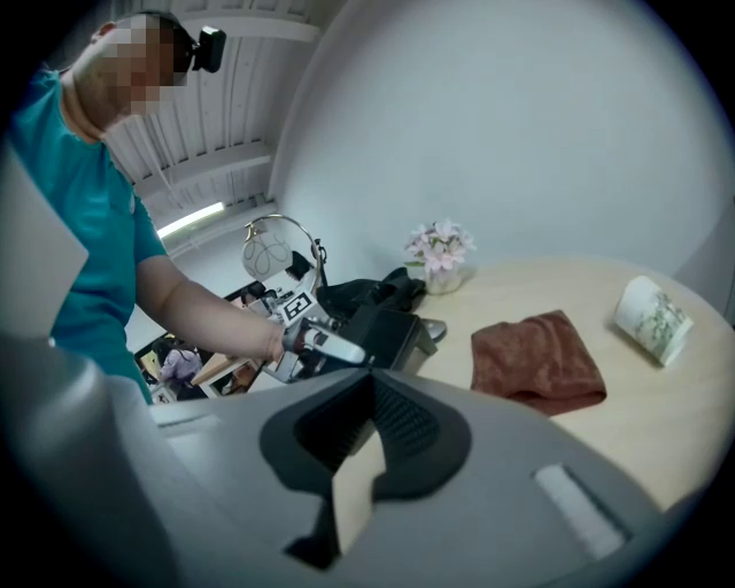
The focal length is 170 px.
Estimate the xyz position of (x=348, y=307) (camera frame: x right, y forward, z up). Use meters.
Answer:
(-0.070, 0.554, -0.055)

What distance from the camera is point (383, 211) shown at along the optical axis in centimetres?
122.9

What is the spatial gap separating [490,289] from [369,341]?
1.018 ft

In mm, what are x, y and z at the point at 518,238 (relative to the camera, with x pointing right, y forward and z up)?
(737, 690, 258)

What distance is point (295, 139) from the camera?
4.757ft

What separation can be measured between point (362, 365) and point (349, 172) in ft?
4.85

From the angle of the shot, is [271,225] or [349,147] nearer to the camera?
[349,147]

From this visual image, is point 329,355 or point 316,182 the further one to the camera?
point 316,182

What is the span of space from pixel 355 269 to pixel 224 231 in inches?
97.11

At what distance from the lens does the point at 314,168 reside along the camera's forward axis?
1.51 m

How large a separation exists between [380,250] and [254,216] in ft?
8.46

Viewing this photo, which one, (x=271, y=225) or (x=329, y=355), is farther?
(x=271, y=225)

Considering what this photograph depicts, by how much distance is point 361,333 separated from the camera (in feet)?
0.83

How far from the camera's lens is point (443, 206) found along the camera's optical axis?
35.35 inches

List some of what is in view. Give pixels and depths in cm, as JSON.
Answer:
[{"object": "telephone", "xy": [389, 327], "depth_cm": 23.2}]

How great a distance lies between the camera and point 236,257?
2873mm

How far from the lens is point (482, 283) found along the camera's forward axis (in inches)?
15.64

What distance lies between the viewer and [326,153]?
128.7 cm
